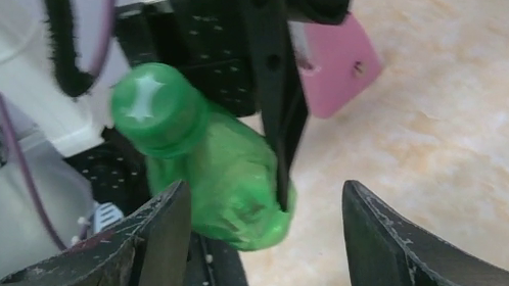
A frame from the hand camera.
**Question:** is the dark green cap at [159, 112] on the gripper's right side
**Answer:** No.

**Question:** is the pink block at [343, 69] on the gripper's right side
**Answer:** Yes.

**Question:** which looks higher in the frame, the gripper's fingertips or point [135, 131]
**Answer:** Point [135, 131].

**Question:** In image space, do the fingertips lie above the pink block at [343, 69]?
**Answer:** No.

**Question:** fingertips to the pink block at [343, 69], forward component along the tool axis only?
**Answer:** Roughly 31.7 cm.

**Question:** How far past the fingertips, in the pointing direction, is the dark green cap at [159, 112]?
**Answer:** Roughly 2.1 cm.

